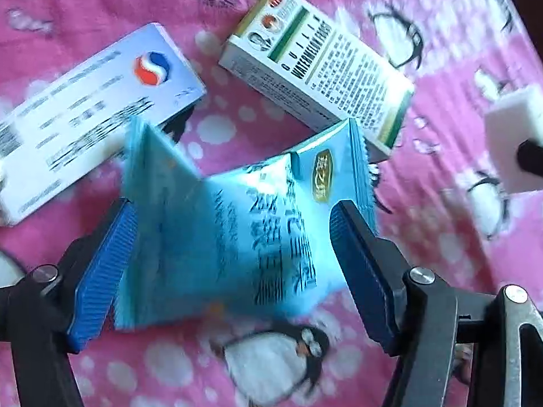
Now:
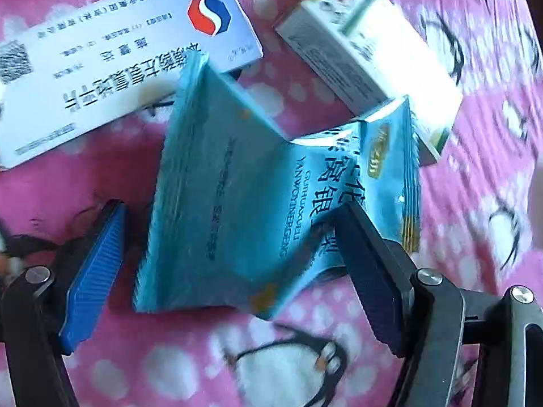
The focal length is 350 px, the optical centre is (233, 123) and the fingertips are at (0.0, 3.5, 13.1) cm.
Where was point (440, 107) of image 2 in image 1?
[386, 105]
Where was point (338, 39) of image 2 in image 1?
[268, 66]
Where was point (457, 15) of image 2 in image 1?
[408, 0]
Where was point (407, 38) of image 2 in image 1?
[342, 45]
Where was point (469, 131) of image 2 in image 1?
[437, 111]
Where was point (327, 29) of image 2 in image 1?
[256, 59]
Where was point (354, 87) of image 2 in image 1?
[296, 103]
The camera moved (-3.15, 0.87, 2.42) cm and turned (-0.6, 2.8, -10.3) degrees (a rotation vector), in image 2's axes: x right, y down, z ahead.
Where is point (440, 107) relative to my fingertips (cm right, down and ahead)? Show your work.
Match in image 1: (386, 105)
Lens distortion: too large to triangulate
Depth ≈ 15.6 cm
Right of the camera ≈ 10.6 cm
Down from the camera ≈ -0.8 cm
From the fingertips = (right, down, depth) - fingertips = (10.6, -0.8, 15.6) - (0.0, 3.5, 13.1) = (10.6, -4.3, 2.5) cm
Between the fingers? no
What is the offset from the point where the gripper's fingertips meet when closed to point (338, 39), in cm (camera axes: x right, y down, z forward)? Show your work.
Match in image 1: (268, 66)
Lens distortion: small
Corrected for the turn = (268, 66) rotated by (0.6, -2.8, 10.3) degrees = (261, 68)
Shift in x = 261 - 338 = -77 px
Pixels from centre = 261 - 233 = 28 px
Depth = (focal length * move right - pixels from centre * move ahead) / shift = (350 * (-3.15) - 28 * 2.42) / (-77) = (-1102.5 - 67.76) / (-77) = -1170.26 / (-77) = 15.2 cm
Right of the camera ≈ 4.8 cm
Down from the camera ≈ -3.8 cm
From the fingertips = (right, down, depth) - fingertips = (4.8, -3.8, 15.2) - (0.0, 3.5, 13.1) = (4.8, -7.3, 2.1) cm
Between the fingers? no
